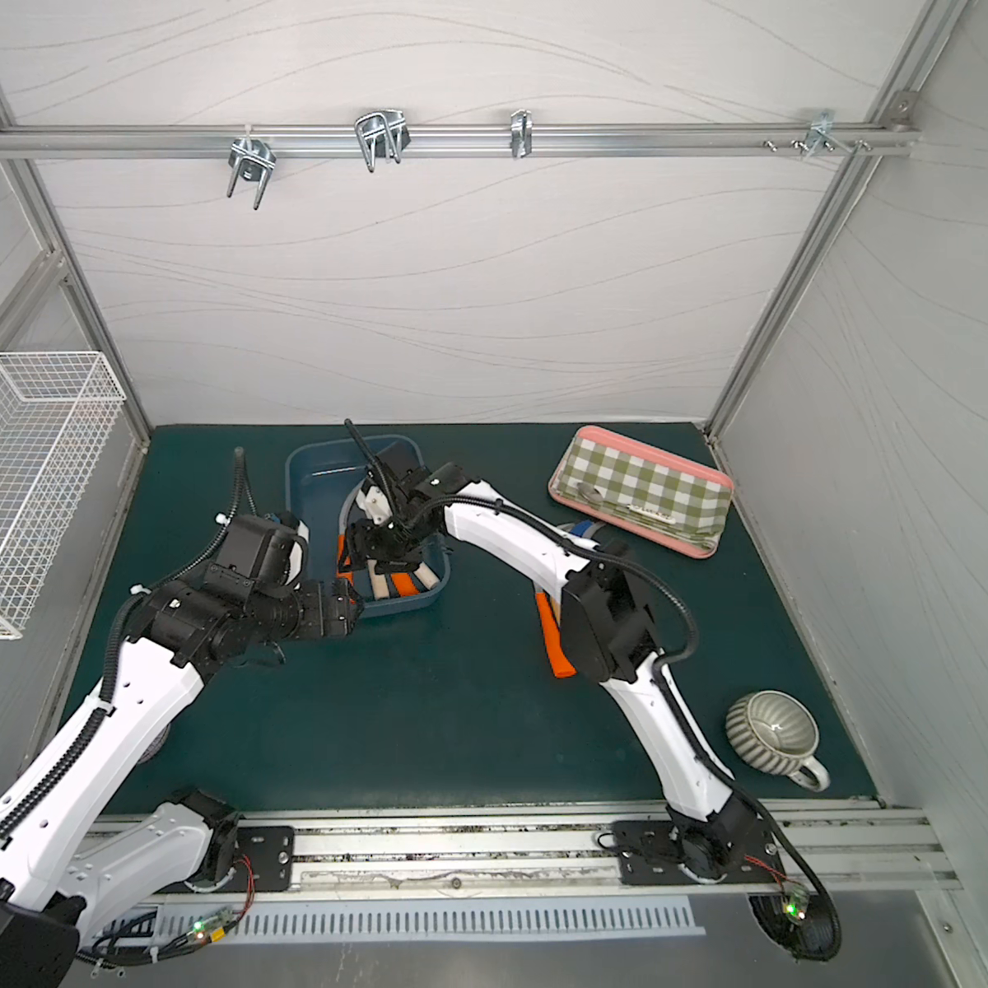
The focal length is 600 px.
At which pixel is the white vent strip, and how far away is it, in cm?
(256, 920), 71.2 cm
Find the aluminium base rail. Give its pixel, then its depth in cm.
(648, 850), 75.1 cm
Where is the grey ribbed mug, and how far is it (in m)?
(775, 730), 0.849 m
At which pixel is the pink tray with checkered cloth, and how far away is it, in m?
(648, 490), 1.132 m
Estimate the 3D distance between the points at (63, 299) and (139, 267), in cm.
13.4
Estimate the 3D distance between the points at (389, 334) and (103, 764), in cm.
85.1
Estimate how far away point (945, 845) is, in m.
0.765
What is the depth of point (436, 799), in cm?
80.0
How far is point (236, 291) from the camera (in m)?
1.033
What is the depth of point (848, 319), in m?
0.916
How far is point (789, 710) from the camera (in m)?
0.820
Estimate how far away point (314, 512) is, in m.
1.091
